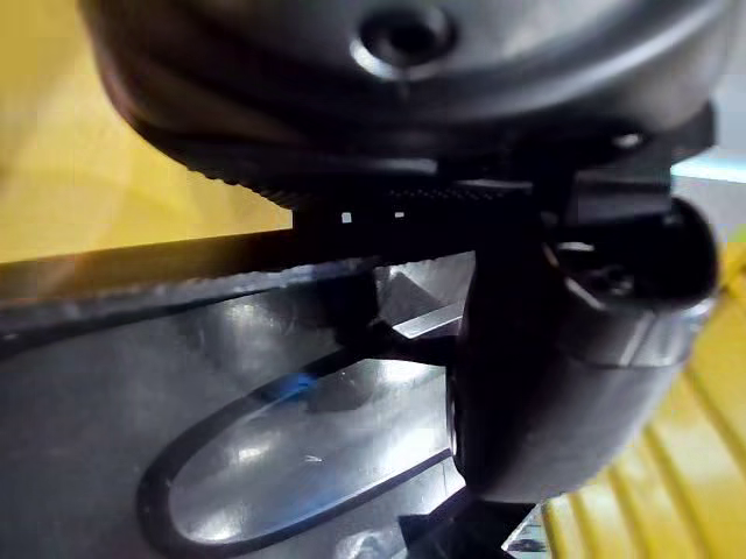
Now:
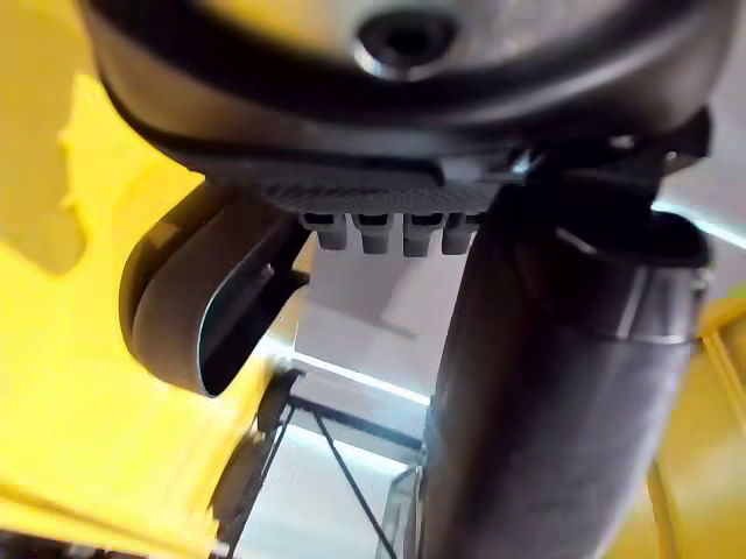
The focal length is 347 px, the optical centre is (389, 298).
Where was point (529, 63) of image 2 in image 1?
on the gripper
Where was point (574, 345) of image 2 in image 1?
on the gripper
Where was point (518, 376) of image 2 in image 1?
on the gripper
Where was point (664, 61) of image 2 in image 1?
on the gripper
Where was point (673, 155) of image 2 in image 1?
on the gripper
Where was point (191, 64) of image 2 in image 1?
on the gripper
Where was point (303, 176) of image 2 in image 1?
on the gripper
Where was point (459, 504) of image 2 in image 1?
on the gripper
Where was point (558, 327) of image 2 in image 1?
on the gripper
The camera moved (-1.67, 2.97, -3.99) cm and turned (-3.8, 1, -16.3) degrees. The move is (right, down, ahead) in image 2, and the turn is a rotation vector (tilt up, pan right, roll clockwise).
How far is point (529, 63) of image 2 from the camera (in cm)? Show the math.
Match in image 1: it moves with the camera, so can't triangulate
Depth ≈ 4.0 cm
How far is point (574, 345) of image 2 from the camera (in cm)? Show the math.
Match in image 1: it moves with the camera, so can't triangulate
Depth ≈ 4.7 cm
